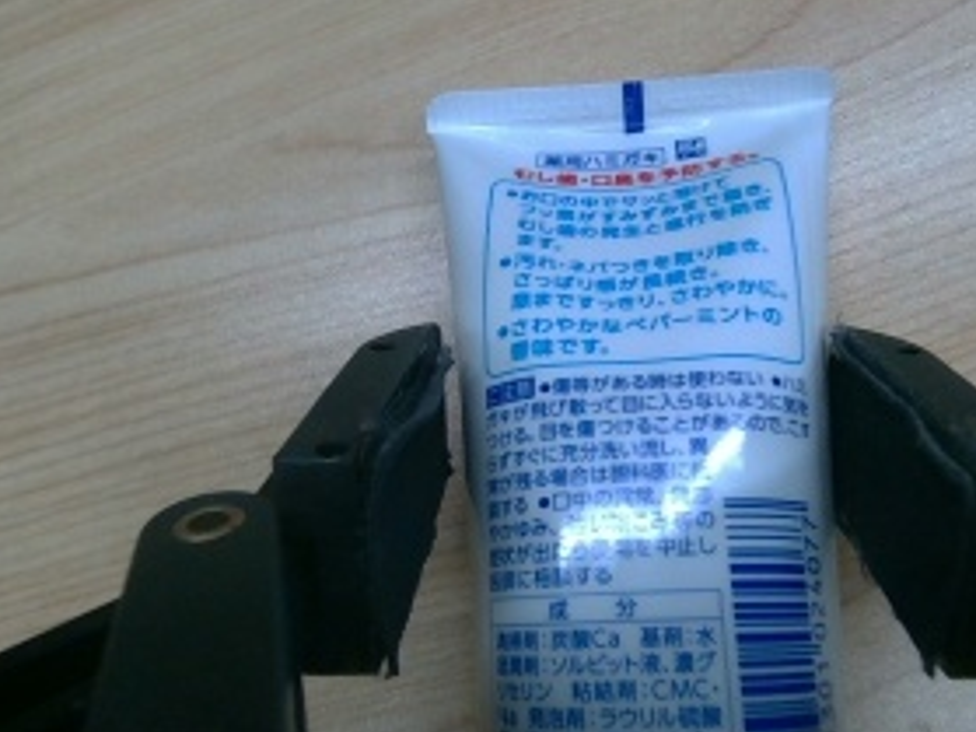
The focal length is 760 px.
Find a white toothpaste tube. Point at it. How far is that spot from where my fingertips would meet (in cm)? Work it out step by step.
Where the fingertips would meet: pixel (628, 390), depth ≈ 11.4 cm
White toothpaste tube: pixel (638, 190), depth ≈ 10.7 cm
Forward = object depth − fingertip depth = 10.7 − 11.4 = -0.7 cm
Right of the fingertips ≈ 0.1 cm
Down from the fingertips ≈ -2.8 cm
Straight-line distance = √(forward² + right² + down²) = √((-0.7)² + 0.1² + (-2.8)²) = 2.9 cm
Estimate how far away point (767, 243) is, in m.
0.093
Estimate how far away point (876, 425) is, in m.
0.080
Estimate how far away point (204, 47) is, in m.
0.137
